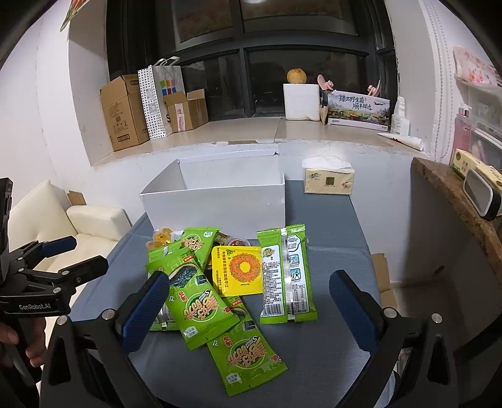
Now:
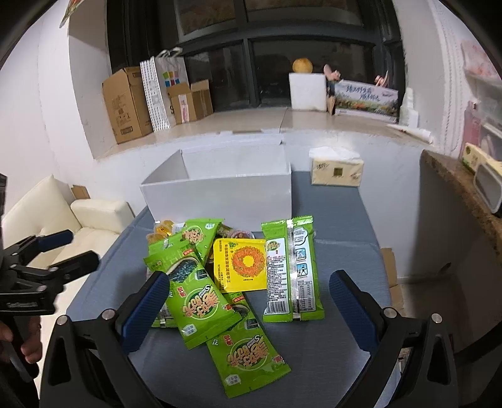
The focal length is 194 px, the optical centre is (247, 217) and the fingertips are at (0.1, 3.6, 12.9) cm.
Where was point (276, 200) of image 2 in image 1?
[271, 209]
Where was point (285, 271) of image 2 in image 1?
[280, 276]
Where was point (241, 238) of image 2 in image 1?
[237, 246]
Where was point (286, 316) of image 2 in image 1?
[282, 317]
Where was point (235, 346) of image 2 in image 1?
[234, 347]
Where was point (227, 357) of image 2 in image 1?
[227, 357]
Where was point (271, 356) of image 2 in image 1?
[268, 355]
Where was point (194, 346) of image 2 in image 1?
[195, 347]
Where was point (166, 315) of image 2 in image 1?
[167, 319]
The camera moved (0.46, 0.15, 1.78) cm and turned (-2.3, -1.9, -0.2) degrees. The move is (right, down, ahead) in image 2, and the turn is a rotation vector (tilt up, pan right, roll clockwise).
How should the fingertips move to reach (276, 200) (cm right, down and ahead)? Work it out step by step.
In image 1: (271, 209)
Lens distortion: small
Corrected for the turn = (271, 209) rotated by (2.3, 1.9, 0.2) degrees = (278, 201)
Disparity in x = 278 − 276 = 2 px, too small to triangulate
Depth by eye ≈ 32.3 cm
Right of the camera ≈ 5.0 cm
Down from the camera ≈ -2.8 cm
Offset = (right, down, depth) − fingertips = (5.0, -2.8, 32.3) − (0.1, 3.6, 12.9) = (4.9, -6.4, 19.4) cm
Would closing now pinch that exact spot? no
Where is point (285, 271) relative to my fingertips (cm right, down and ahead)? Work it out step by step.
In image 1: (280, 276)
Lens distortion: small
Corrected for the turn = (280, 276) rotated by (2.3, 1.9, 0.2) degrees = (286, 268)
Disparity in y = 268 − 271 = -3 px, too small to triangulate
Depth by eye ≈ 24.6 cm
Right of the camera ≈ 5.1 cm
Down from the camera ≈ 7.2 cm
Offset = (right, down, depth) − fingertips = (5.1, 7.2, 24.6) − (0.1, 3.6, 12.9) = (5.0, 3.6, 11.7) cm
Would closing now pinch that exact spot? no
